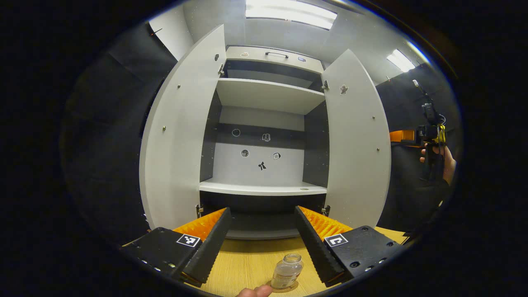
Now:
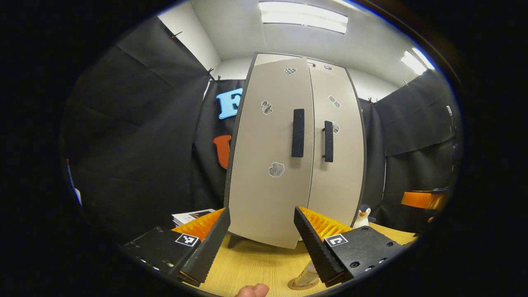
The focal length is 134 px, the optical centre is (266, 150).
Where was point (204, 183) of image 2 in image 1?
hidden
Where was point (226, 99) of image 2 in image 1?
hidden
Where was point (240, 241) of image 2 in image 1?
hidden
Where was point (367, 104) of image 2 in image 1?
hidden
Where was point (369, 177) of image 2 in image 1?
hidden
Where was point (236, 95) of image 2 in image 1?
hidden
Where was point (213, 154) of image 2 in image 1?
hidden
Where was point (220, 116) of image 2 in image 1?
hidden
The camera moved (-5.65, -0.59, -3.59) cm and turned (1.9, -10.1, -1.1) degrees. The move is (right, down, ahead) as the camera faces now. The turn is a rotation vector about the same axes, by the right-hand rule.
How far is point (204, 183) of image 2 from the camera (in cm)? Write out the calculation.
Same point in image 1: hidden, so can't triangulate
Estimated depth ≈ 97.8 cm
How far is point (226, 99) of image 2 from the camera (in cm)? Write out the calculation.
Same point in image 1: hidden, so can't triangulate
Estimated depth ≈ 110.3 cm
